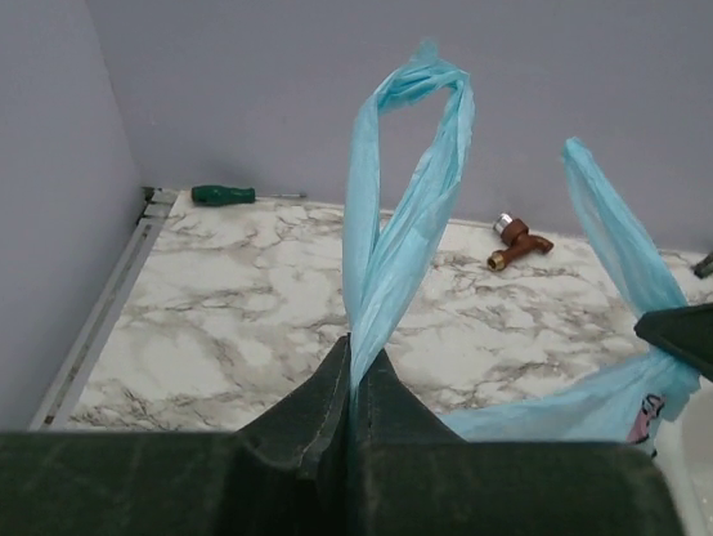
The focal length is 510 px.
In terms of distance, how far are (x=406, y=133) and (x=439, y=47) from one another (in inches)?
4.65

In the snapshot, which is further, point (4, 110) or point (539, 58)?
point (539, 58)

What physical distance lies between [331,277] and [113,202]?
303mm

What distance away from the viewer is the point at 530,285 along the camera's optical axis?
26.59 inches

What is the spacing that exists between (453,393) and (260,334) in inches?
9.07

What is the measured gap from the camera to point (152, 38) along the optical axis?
604mm

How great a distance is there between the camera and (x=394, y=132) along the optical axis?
665 mm

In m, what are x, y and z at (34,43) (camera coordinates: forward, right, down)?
(0.502, -0.308, -0.215)

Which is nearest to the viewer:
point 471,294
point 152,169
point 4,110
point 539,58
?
point 4,110

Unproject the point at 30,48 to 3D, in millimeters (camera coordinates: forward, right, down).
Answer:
(497, -309, -207)

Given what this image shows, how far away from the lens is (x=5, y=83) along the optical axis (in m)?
0.469

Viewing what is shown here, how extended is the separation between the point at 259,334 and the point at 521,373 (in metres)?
0.310

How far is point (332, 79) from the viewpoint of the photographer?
620 millimetres

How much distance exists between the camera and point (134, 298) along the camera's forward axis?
608 millimetres

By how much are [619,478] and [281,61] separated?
2.112 feet

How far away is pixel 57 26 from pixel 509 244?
23.31 inches

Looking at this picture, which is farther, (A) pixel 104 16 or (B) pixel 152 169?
(B) pixel 152 169

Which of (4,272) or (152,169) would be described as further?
(152,169)

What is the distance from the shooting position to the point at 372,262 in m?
0.133

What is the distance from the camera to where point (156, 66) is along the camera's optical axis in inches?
24.75

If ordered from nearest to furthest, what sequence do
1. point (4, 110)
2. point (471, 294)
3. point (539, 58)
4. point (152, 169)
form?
point (4, 110)
point (539, 58)
point (471, 294)
point (152, 169)

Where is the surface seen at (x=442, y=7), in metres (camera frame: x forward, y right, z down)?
(0.548, 0.093, -0.282)

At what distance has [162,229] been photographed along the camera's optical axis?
0.688 m
